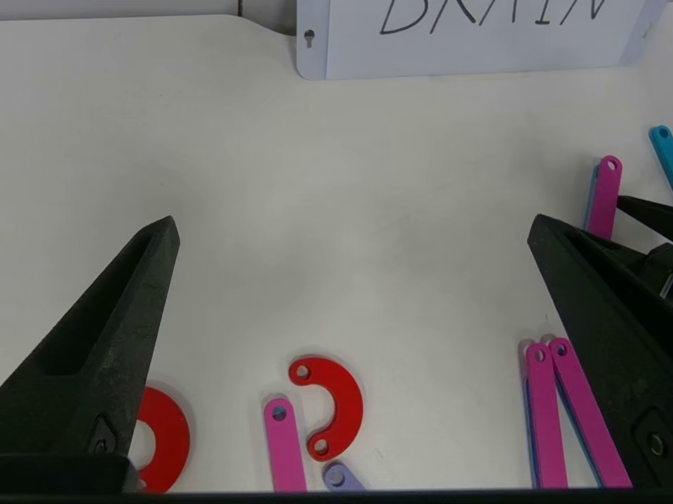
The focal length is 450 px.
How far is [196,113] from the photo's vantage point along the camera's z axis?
353mm

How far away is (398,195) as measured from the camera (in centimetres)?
36.7

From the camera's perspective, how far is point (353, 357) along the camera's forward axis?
326mm

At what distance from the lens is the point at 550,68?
435 mm

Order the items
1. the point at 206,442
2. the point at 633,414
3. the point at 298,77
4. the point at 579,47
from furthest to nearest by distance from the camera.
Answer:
the point at 579,47 > the point at 298,77 > the point at 206,442 > the point at 633,414

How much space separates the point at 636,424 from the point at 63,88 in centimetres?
40.0

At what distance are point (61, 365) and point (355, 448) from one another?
0.267 metres

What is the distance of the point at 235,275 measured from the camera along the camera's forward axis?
32.4cm

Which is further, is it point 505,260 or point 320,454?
point 505,260

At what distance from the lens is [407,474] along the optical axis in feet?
1.028

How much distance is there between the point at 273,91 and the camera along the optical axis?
37.2 centimetres

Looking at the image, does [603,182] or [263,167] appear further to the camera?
[603,182]

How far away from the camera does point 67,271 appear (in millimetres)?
302

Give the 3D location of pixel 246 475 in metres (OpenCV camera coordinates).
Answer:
(-0.059, 0.146, 0.292)

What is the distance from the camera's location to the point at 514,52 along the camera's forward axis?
1.357 feet

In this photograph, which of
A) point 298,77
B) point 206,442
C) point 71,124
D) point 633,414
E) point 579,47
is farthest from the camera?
point 579,47

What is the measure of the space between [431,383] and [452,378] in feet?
0.057

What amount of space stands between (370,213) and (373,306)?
0.074 metres

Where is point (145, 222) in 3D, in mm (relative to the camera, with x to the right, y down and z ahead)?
(-138, -21, 321)

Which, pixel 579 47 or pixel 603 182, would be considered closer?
pixel 603 182

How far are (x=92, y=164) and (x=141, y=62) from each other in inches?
3.78

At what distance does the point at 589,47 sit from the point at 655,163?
125mm

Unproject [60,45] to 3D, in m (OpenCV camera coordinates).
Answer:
(-0.220, -0.165, 0.349)
